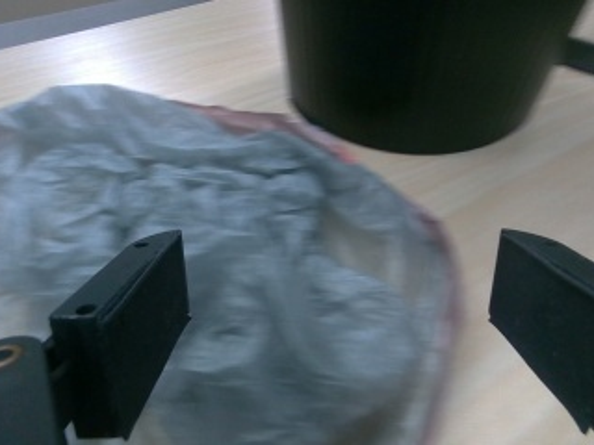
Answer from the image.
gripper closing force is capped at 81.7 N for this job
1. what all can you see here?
dark round container, crumpled grey-blue material with reddish edging, light wood-look surface, black gripper fingers
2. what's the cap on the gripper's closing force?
the closing force is capped at 81.7 N.
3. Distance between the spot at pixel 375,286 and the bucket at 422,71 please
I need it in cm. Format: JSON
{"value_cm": 13.1}
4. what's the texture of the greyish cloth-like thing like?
crumpled and wrinkled
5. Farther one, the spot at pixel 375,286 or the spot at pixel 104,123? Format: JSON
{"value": "spot at pixel 104,123"}
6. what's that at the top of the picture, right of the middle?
it's a dark, round container, like a pot or bucket, with only its lower part showing.
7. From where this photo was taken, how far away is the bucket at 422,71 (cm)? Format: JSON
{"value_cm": 22.5}
